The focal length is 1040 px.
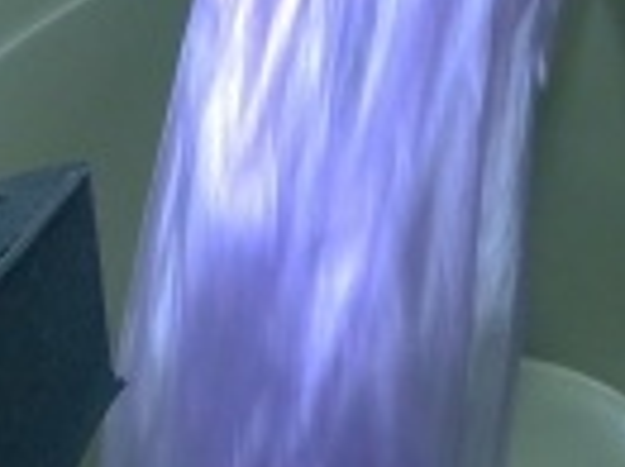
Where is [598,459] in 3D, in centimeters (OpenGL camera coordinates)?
(8.9, -7.0, -31.7)

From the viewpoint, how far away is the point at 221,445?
0.468 feet

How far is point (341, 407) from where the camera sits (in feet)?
0.46

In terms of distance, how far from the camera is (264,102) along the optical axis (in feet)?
0.50

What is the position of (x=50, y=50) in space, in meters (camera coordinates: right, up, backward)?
(-0.058, 0.041, -0.234)

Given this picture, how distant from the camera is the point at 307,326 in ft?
0.47

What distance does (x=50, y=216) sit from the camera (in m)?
0.09

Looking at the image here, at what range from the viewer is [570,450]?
322 mm

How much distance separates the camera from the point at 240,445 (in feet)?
0.47

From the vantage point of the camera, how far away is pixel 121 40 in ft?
0.79

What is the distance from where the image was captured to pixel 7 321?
0.08 m
